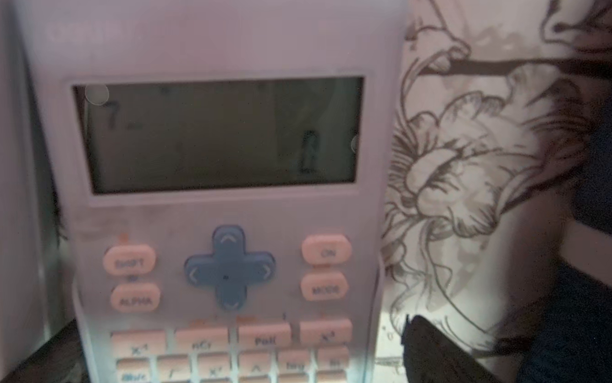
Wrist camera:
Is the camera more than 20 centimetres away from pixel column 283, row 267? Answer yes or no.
no
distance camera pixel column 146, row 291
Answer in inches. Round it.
3 inches
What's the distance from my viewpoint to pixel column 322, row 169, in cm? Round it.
7 centimetres
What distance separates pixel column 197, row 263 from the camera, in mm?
72 millimetres
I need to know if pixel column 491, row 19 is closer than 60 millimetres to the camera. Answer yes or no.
no
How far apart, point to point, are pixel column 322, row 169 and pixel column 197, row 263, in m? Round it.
0.04 metres
